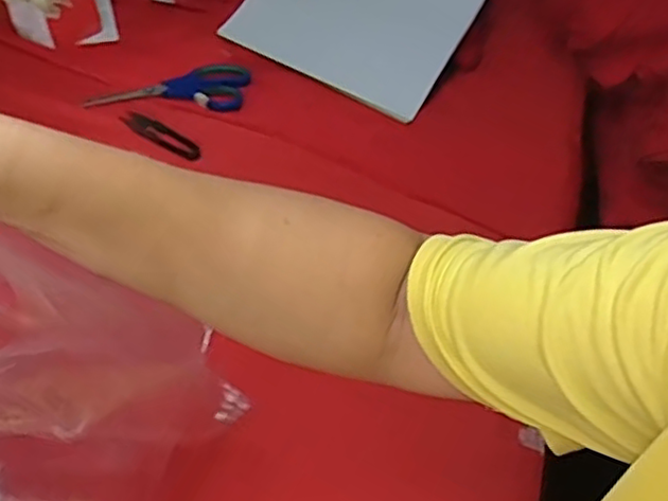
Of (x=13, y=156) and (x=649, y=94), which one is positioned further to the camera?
(x=649, y=94)

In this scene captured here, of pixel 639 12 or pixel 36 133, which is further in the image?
pixel 639 12

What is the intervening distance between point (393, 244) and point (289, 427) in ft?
0.785

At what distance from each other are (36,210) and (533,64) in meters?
0.679

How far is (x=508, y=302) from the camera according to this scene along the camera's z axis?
11.52 inches

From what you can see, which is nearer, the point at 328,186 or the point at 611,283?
the point at 611,283

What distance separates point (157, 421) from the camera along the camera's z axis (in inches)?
19.47

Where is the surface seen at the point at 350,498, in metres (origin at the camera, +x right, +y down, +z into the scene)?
(0.012, 0.185, 0.522)

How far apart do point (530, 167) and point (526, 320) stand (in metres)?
0.492

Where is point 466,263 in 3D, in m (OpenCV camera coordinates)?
(0.060, 0.006, 0.319)

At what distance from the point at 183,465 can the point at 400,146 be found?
428mm

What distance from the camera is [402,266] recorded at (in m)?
0.343

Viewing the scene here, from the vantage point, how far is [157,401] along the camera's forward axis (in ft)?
1.641

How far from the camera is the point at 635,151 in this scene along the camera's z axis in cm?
76.0

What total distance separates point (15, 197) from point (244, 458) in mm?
300

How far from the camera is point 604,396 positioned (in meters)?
0.266

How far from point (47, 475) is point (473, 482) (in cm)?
30.4

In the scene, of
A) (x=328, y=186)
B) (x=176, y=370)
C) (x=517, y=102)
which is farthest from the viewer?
(x=517, y=102)

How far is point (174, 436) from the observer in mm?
495

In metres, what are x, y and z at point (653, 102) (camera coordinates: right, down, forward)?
(0.340, -0.158, 0.744)

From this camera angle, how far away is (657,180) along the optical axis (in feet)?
2.457

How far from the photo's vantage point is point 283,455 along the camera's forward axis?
52.3cm

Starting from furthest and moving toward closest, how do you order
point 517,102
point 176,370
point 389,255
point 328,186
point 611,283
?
point 517,102
point 328,186
point 176,370
point 389,255
point 611,283
